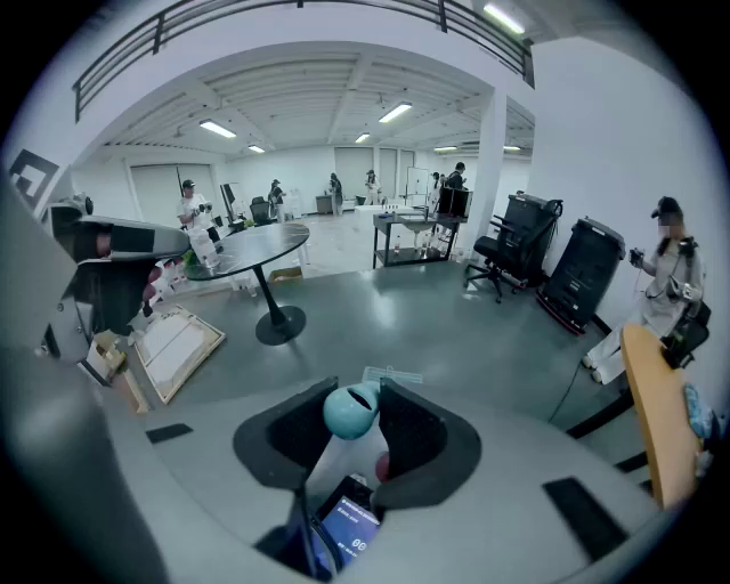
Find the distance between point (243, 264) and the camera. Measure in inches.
Looks like 25.3 in.
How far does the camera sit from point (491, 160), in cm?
Point (491, 160) sits about 154.8 cm away.
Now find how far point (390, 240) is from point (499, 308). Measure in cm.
They're about 147.4 cm apart.
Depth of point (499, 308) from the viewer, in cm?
It's 144.6 cm away.
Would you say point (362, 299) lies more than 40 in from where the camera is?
Yes
